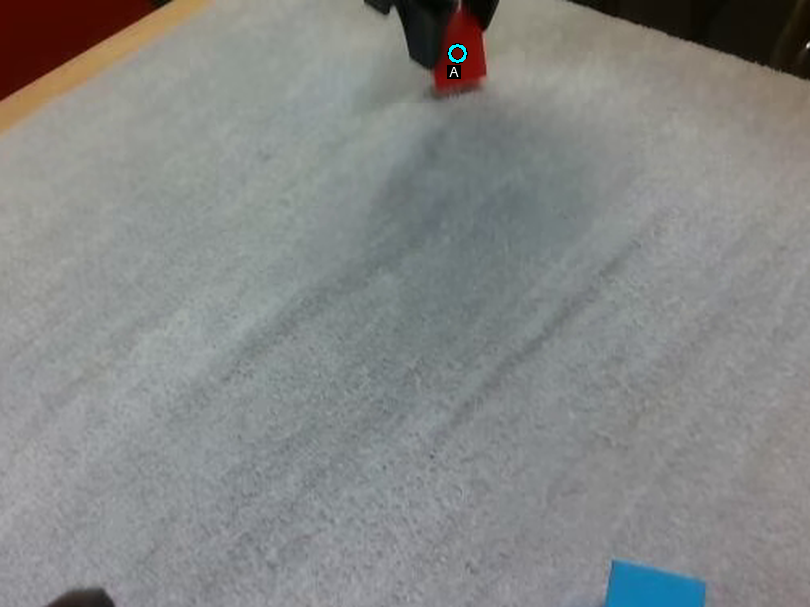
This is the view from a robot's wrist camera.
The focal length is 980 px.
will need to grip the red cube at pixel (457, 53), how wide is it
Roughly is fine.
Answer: about 3 centimetres
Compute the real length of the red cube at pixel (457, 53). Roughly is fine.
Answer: about 6 centimetres
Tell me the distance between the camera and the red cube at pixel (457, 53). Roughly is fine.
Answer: about 63 centimetres
